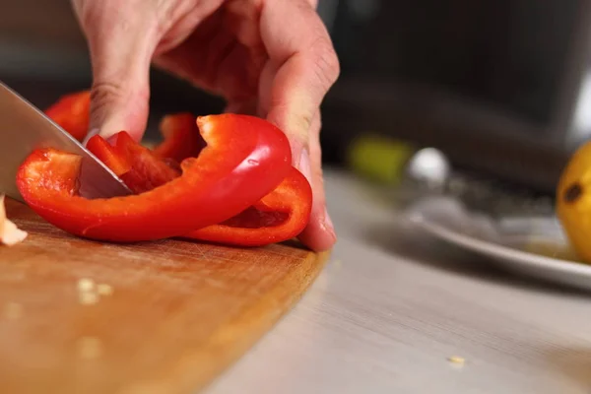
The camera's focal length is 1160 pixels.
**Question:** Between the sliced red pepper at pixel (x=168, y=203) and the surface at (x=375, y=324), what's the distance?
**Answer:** 7.4 centimetres

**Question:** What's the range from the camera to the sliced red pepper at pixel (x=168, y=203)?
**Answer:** 34.8 centimetres

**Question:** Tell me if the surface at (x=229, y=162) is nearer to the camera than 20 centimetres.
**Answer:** no

